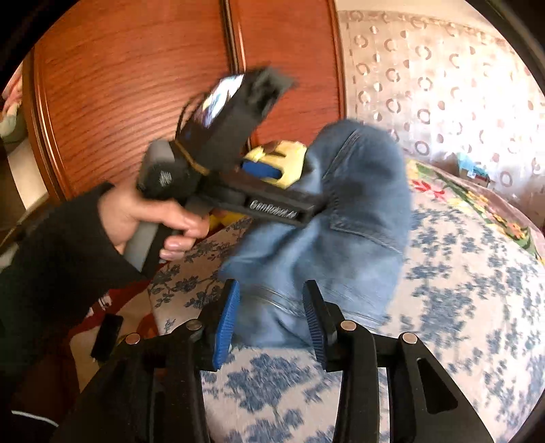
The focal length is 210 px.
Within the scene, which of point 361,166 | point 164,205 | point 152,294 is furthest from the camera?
point 152,294

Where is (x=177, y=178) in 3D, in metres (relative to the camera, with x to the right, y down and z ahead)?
(-0.058, -0.034, 0.119)

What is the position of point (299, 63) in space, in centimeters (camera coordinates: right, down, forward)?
(12.9, -75.5, 71.2)

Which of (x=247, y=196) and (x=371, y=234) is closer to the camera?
(x=247, y=196)

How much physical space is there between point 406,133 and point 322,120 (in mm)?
1181

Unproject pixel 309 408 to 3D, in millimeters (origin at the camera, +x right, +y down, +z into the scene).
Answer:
(31, 142, 124)

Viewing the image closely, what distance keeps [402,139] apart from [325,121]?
1.15 meters

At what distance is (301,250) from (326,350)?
0.11 metres

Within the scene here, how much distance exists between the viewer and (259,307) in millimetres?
154

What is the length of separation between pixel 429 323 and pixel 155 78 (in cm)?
81.7

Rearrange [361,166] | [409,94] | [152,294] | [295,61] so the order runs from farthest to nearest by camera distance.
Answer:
[409,94]
[295,61]
[152,294]
[361,166]

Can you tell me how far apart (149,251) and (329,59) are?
121.2 centimetres

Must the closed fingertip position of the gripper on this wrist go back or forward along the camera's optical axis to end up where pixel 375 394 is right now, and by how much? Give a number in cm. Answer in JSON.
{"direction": "back", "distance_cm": 8.7}

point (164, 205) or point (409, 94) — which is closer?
point (164, 205)

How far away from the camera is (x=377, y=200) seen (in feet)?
0.58

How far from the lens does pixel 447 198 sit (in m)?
0.76

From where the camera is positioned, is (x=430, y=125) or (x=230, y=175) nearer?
(x=230, y=175)

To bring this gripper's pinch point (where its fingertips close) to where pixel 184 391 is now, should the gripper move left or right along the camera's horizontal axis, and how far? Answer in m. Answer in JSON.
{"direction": "left", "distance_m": 0.027}

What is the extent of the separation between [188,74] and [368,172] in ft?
2.16

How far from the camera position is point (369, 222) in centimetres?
17.3

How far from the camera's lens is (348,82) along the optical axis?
63.68 inches

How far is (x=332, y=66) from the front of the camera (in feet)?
2.76

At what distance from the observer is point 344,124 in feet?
0.73

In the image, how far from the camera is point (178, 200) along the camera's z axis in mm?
131

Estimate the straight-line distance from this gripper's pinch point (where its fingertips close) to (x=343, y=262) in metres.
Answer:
0.07

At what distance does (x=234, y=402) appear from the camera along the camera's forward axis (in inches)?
5.41

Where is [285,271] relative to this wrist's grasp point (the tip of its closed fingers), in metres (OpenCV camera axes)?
(0.010, -0.006, 0.035)
